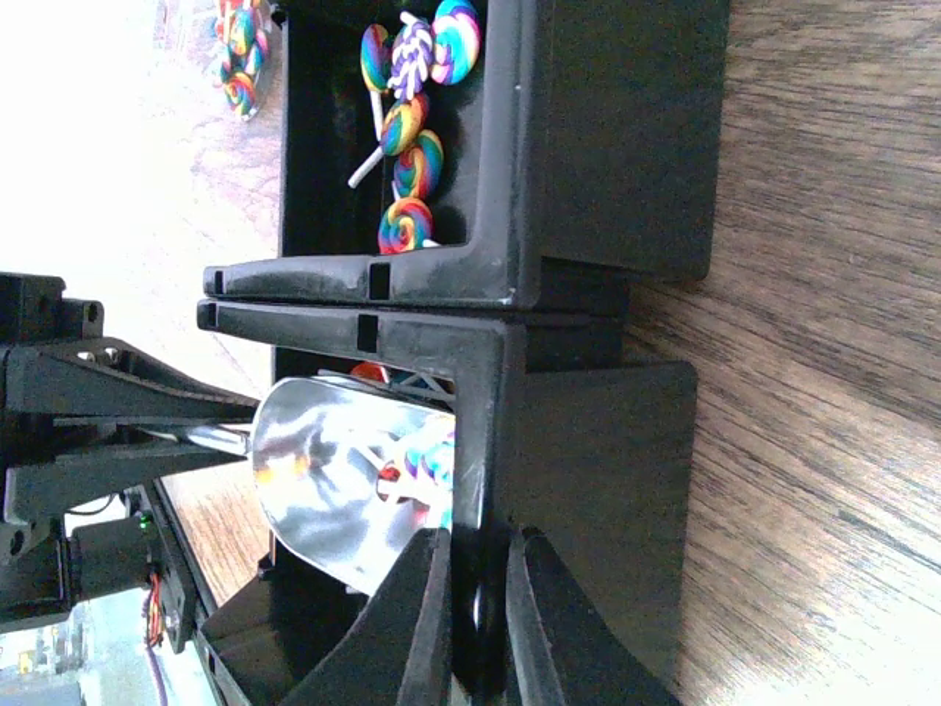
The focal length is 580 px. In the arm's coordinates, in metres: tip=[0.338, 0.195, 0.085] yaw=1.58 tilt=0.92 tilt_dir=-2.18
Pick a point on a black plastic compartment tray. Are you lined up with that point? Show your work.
Black plastic compartment tray: at (580, 131)
Where the gripper would land if it went straight down: (589, 527)
Offset right in the picture ≈ 0.010 m
Offset up in the picture ≈ 0.073 m
Picture right, in the arm's axes = (cos(yaw), sin(yaw)) = (cos(1.58), sin(1.58)) = (-0.009, 1.000)
Picture up, in the arm's axes = (-sin(yaw), cos(yaw)) = (-1.000, -0.009)
Move = offset right × picture right + offset up × picture up = 0.010 × (-0.009, 1.000) + 0.073 × (-1.000, -0.009) = (-0.073, 0.009) m
New position = tip + move = (0.338, 0.195) + (-0.073, 0.009) = (0.265, 0.204) m
Distance to move = √((-0.073)² + 0.009²) = 0.074 m
Lined up (within 0.02 m)? 0.074 ≥ 0.02, so no
